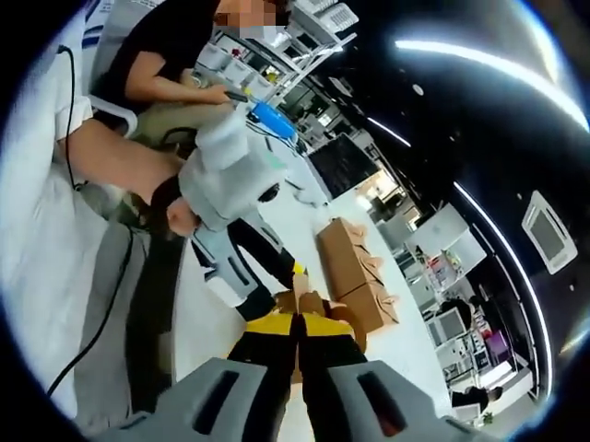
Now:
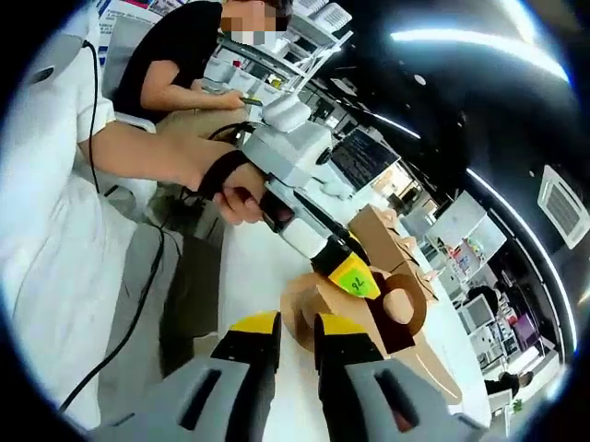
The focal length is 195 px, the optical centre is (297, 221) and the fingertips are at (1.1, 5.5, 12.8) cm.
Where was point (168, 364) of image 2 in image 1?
[134, 359]
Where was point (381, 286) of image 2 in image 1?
[328, 314]
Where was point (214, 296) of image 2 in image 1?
[171, 305]
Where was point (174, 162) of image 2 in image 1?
[132, 174]
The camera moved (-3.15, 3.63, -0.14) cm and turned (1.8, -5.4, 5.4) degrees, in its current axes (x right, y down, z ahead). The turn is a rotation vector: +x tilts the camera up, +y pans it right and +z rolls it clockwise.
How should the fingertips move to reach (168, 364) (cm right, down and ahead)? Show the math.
Match in image 1: (134, 359)
Lens distortion: too large to triangulate
Estimated depth ≈ 16.1 cm
Right of the camera ≈ -17.2 cm
Down from the camera ≈ 19.0 cm
From the fingertips = (right, down, depth) - fingertips = (-17.2, 19.0, 16.1) - (1.1, 5.5, 12.8) = (-18.3, 13.5, 3.3) cm
Would closing now pinch that exact spot? no
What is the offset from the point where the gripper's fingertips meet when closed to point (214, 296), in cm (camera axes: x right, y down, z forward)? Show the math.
Match in image 1: (171, 305)
Lens distortion: too large to triangulate
Estimated depth ≈ 29.1 cm
Right of the camera ≈ -14.1 cm
Down from the camera ≈ 12.6 cm
From the fingertips = (right, down, depth) - fingertips = (-14.1, 12.6, 29.1) - (1.1, 5.5, 12.8) = (-15.2, 7.1, 16.3) cm
Would closing now pinch that exact spot? no
